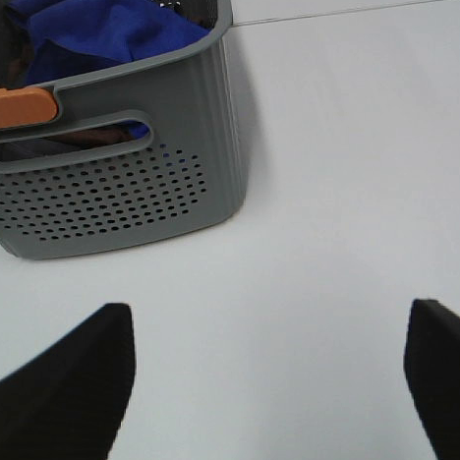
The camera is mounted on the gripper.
By how much should the gripper move forward to bring its tips level with the grey perforated basket @ (113, 190)? A rough figure will do. Answer in a sentence. -> Projected onto the approach axis, the distance from the fingertips to the grey perforated basket @ (113, 190) comes to 0.26 meters.
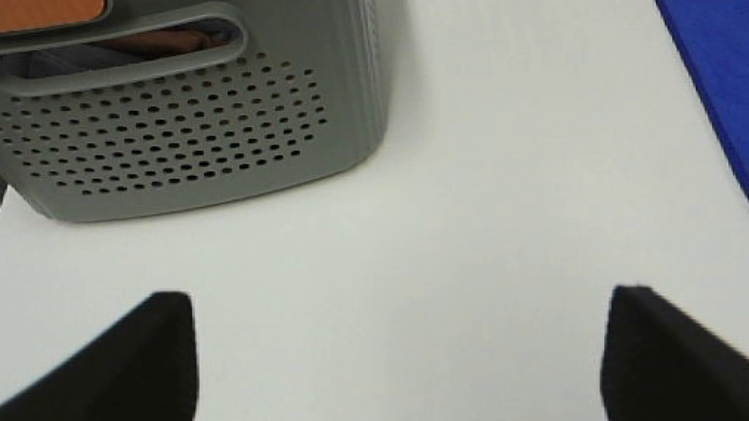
By how much should the gripper move forward to bring its tips level with the orange handle? A rough figure will do. Answer in a sentence. -> Projected onto the approach axis, the distance from the fingertips to the orange handle comes to 0.21 meters.
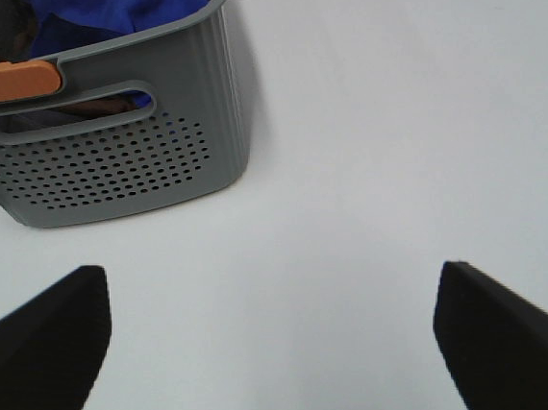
By how much should the gripper move forward to bring its tips level with the small orange strip @ (10, 80)? A rough figure will do. Answer in a sentence. -> Projected onto the approach axis, the distance from the fingertips to the small orange strip @ (10, 80) comes to 0.20 meters.
